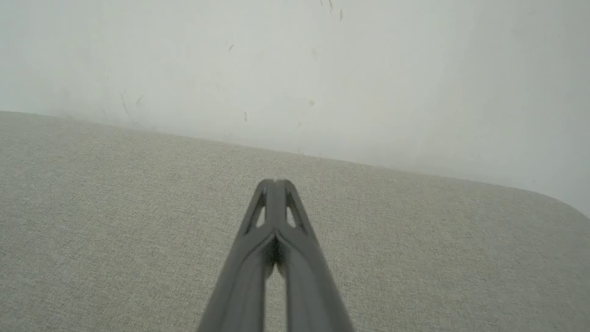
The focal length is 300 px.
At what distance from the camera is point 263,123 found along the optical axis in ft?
1.924

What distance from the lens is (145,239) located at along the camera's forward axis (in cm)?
28.3

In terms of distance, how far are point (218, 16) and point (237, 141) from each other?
24.2 cm

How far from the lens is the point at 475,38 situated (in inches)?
17.80

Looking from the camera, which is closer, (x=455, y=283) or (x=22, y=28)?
(x=455, y=283)

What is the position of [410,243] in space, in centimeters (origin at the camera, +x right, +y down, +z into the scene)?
(12.2, 8.2, 33.2)

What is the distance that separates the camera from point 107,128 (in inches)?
18.78

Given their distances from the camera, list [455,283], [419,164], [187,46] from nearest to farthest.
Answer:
[455,283] < [187,46] < [419,164]

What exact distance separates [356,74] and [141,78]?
41.0 cm

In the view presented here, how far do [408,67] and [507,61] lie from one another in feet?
0.472

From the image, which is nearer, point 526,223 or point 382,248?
point 382,248

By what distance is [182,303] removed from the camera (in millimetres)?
239

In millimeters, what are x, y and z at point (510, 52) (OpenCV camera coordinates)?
(326, -171, 458)

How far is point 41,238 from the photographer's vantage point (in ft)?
0.875

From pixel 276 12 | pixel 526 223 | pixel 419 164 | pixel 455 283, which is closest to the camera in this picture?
pixel 455 283

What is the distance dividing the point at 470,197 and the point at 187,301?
1.271 feet

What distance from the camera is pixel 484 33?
44.7 centimetres

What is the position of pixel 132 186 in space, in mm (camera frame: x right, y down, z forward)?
(-191, 25, 344)

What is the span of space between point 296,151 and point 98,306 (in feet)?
1.433

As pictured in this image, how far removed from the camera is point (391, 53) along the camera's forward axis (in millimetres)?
481

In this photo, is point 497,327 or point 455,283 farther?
point 455,283

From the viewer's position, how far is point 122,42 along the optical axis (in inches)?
20.75

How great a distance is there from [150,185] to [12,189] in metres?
0.150
